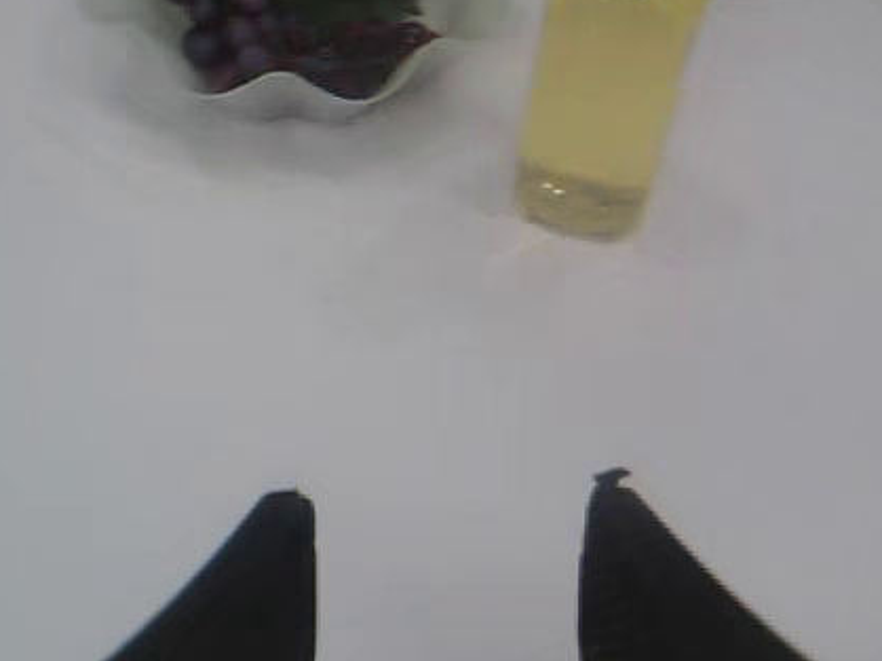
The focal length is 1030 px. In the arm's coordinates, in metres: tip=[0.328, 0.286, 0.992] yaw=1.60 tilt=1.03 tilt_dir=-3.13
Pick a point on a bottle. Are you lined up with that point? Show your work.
Bottle: pixel (612, 70)
Where the gripper would land, going straight down: below the image
Gap right in the image ≈ 0.070 m
Gap up in the image ≈ 0.263 m
Image right, in the arm's axes = (cos(yaw), sin(yaw)) = (cos(1.60), sin(1.60)) = (-0.029, 1.000)
Image up, in the arm's axes = (-sin(yaw), cos(yaw)) = (-1.000, -0.029)
Move = gap right × image right + gap up × image up = 0.070 × (-0.029, 1.000) + 0.263 × (-1.000, -0.029) = (-0.265, 0.062) m
New position = tip + move = (0.328, 0.286) + (-0.265, 0.062) = (0.063, 0.348) m
Length of the move = √((-0.265)² + 0.062²) = 0.272 m
Lined up (within 0.02 m)? 0.272 ≥ 0.02, so no
